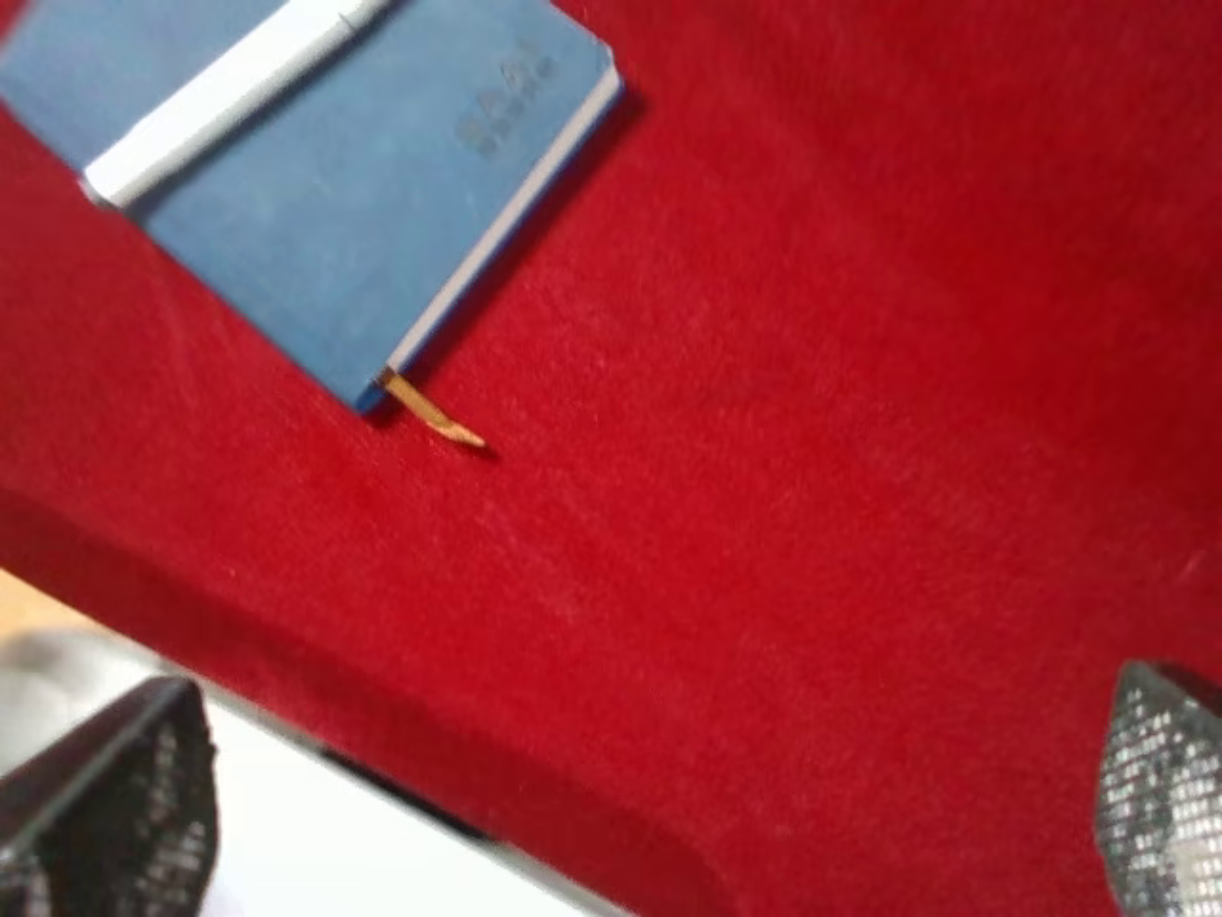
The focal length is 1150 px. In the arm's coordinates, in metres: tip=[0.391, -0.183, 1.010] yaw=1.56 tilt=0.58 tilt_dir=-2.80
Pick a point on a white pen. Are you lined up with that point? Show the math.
White pen: at (302, 29)
Spot straight below the gripper: (801, 672)
Error right in the picture ≈ -0.180 m
Error up in the picture ≈ 0.241 m
Picture right, in the arm's axes = (cos(yaw), sin(yaw)) = (cos(1.56), sin(1.56)) = (0.011, 1.000)
Picture up, in the arm's axes = (-sin(yaw), cos(yaw)) = (-1.000, 0.011)
Move = error right × picture right + error up × picture up = -0.180 × (0.011, 1.000) + 0.241 × (-1.000, 0.011) = (-0.243, -0.177) m
New position = tip + move = (0.391, -0.183) + (-0.243, -0.177) = (0.148, -0.360) m
Distance to move = √((-0.243)² + (-0.177)²) = 0.301 m
Lined up (within 0.02 m)? 0.301 ≥ 0.02, so no
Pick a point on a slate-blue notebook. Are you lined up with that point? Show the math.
Slate-blue notebook: at (346, 214)
Spot straight below the gripper: (801, 672)
Error right in the picture ≈ -0.166 m
Error up in the picture ≈ 0.170 m
Picture right, in the arm's axes = (cos(yaw), sin(yaw)) = (cos(1.56), sin(1.56)) = (0.011, 1.000)
Picture up, in the arm's axes = (-sin(yaw), cos(yaw)) = (-1.000, 0.011)
Move = error right × picture right + error up × picture up = -0.166 × (0.011, 1.000) + 0.170 × (-1.000, 0.011) = (-0.172, -0.164) m
New position = tip + move = (0.391, -0.183) + (-0.172, -0.164) = (0.219, -0.347) m
Distance to move = √((-0.172)² + (-0.164)²) = 0.238 m
Lined up (within 0.02 m)? 0.238 ≥ 0.02, so no
